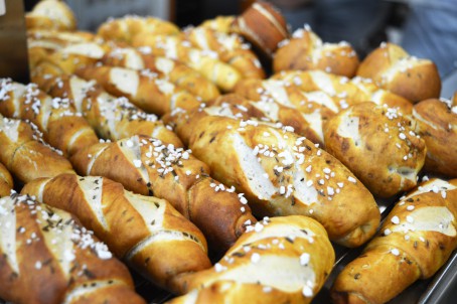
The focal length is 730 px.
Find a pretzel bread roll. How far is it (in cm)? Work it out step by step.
Pixel: (285, 174)
Opposite edges: (174, 118), (377, 222)
Apparent span = √((377 − 174)² + (222 − 118)²) = 228 px
Actual span ≈ 15.0 cm
Depth = focal length × actual span / apparent span = 730 × 15.0 / 228 = 48.0 cm
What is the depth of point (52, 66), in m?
0.64
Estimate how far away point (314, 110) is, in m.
0.57
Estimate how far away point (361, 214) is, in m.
0.47
